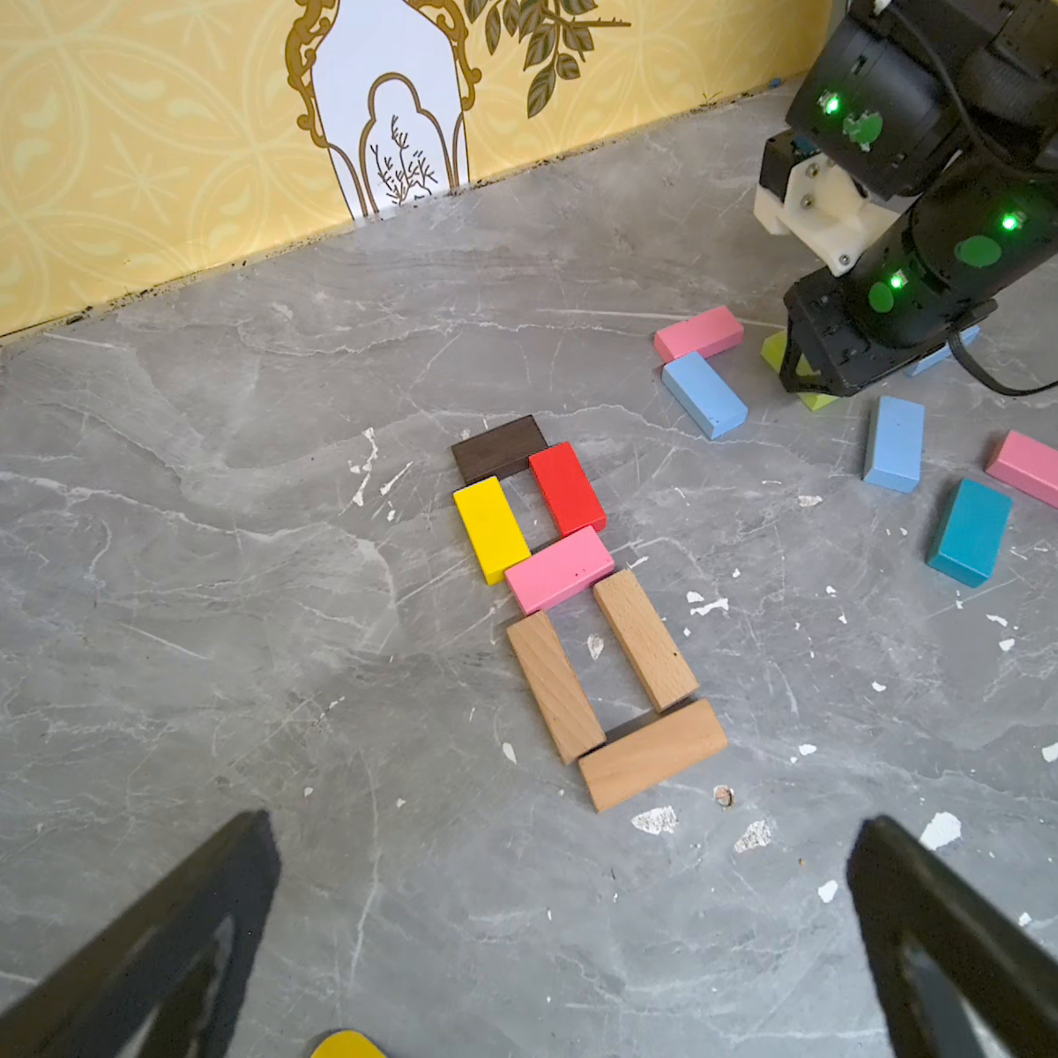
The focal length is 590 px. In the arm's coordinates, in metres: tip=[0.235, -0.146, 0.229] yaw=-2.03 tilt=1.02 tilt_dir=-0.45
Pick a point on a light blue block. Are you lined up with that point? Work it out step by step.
Light blue block: at (696, 383)
Where the gripper would land if lowered vertically: (564, 883)
Offset right in the image ≈ 0.097 m
Offset up in the image ≈ 0.279 m
Image right, in the arm's axes = (cos(yaw), sin(yaw)) = (cos(-2.03), sin(-2.03)) = (-0.443, -0.896)
Image up, in the arm's axes = (-sin(yaw), cos(yaw)) = (0.896, -0.443)
Move = offset right × image right + offset up × image up = 0.097 × (-0.443, -0.896) + 0.279 × (0.896, -0.443) = (0.207, -0.211) m
New position = tip + move = (0.235, -0.146) + (0.207, -0.211) = (0.442, -0.357) m
Distance to move = √(0.207² + (-0.211)²) = 0.296 m
Lined up (within 0.02 m)? 0.296 ≥ 0.02, so no
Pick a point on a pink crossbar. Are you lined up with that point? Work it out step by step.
Pink crossbar: at (1031, 468)
Where the gripper would land if lowered vertically: (564, 883)
Offset right in the image ≈ 0.294 m
Offset up in the image ≈ 0.204 m
Image right, in the arm's axes = (cos(yaw), sin(yaw)) = (cos(-2.03), sin(-2.03)) = (-0.443, -0.896)
Image up, in the arm's axes = (-sin(yaw), cos(yaw)) = (0.896, -0.443)
Move = offset right × image right + offset up × image up = 0.294 × (-0.443, -0.896) + 0.204 × (0.896, -0.443) = (0.053, -0.354) m
New position = tip + move = (0.235, -0.146) + (0.053, -0.354) = (0.288, -0.500) m
Distance to move = √(0.053² + (-0.354)²) = 0.358 m
Lined up (within 0.02 m)? 0.358 ≥ 0.02, so no
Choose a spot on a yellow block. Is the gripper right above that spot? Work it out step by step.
Yellow block: at (490, 523)
Where the gripper would land if lowered vertically: (564, 883)
Offset right in the image ≈ -0.042 m
Offset up in the image ≈ 0.179 m
Image right, in the arm's axes = (cos(yaw), sin(yaw)) = (cos(-2.03), sin(-2.03)) = (-0.443, -0.896)
Image up, in the arm's axes = (-sin(yaw), cos(yaw)) = (0.896, -0.443)
Move = offset right × image right + offset up × image up = -0.042 × (-0.443, -0.896) + 0.179 × (0.896, -0.443) = (0.179, -0.042) m
New position = tip + move = (0.235, -0.146) + (0.179, -0.042) = (0.414, -0.188) m
Distance to move = √(0.179² + (-0.042)²) = 0.184 m
Lined up (within 0.02 m)? 0.184 ≥ 0.02, so no
